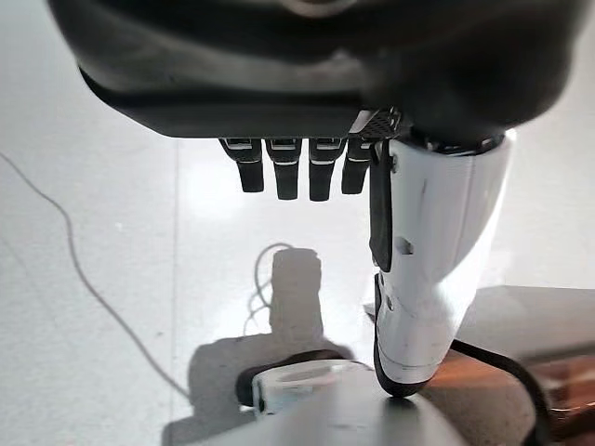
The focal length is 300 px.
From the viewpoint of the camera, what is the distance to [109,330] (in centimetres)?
52.3

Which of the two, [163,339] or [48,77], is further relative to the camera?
[48,77]

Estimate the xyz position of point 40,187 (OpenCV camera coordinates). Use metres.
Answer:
(-0.529, -0.064, 0.606)

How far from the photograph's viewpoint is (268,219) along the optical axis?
1.971 ft

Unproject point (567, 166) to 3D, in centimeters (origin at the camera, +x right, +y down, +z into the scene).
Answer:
(57.3, -11.3, 65.1)

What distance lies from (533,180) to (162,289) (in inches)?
30.70

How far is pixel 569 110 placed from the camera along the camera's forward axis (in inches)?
27.08

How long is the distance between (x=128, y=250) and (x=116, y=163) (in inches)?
7.56

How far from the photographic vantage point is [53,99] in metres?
0.67

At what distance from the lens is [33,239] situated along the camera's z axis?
0.57 metres

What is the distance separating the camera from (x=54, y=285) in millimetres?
545

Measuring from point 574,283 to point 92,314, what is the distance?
2.937 feet

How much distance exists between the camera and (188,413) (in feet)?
1.58

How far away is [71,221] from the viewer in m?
0.58

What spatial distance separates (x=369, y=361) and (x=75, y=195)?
64.4cm

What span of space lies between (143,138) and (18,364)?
46.0 cm

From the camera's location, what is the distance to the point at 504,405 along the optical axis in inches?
20.43

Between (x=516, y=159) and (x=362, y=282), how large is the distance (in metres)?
0.44

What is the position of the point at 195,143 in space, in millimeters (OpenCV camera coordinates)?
(-233, -162, 649)
